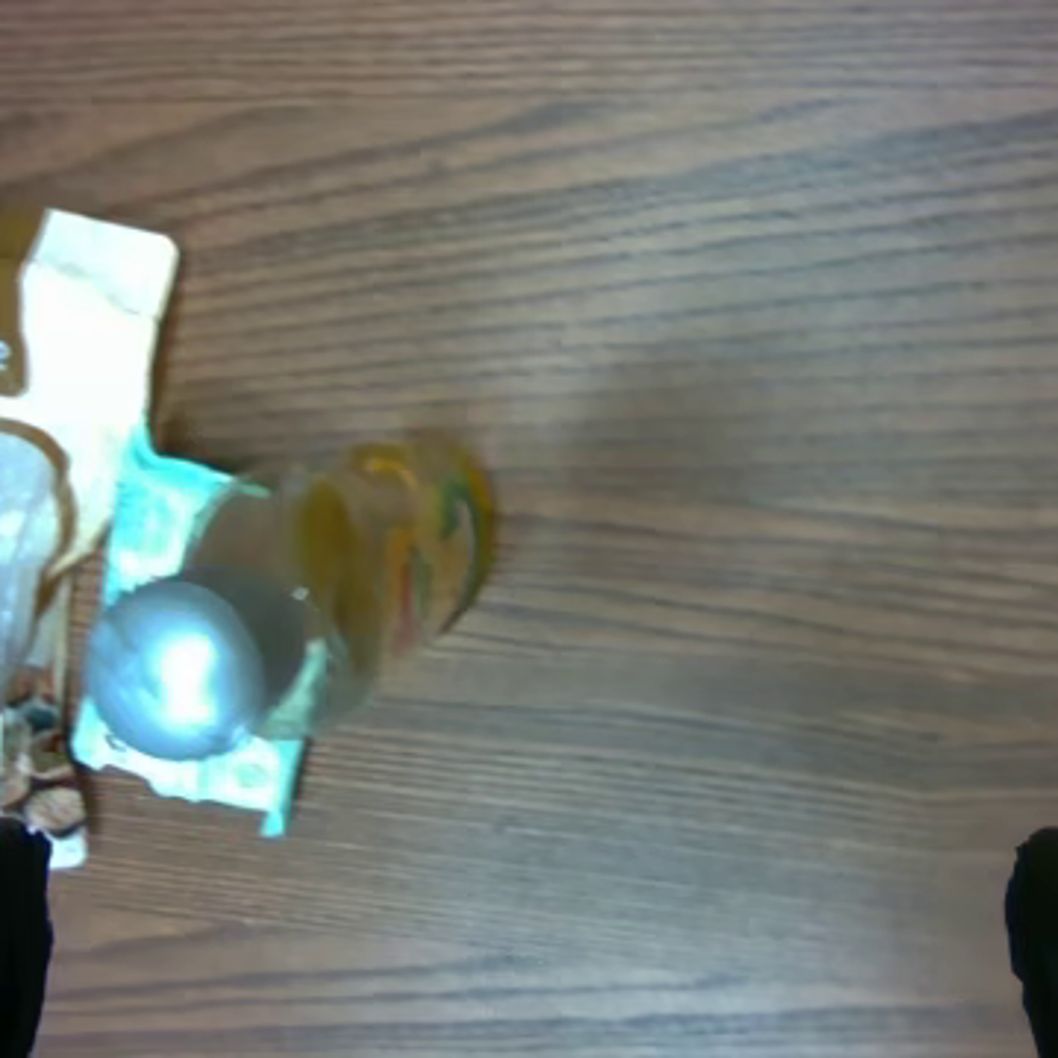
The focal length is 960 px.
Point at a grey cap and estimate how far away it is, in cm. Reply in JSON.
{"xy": [198, 642], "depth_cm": 15.2}
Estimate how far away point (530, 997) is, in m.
0.331
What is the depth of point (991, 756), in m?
0.298
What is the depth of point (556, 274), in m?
0.298
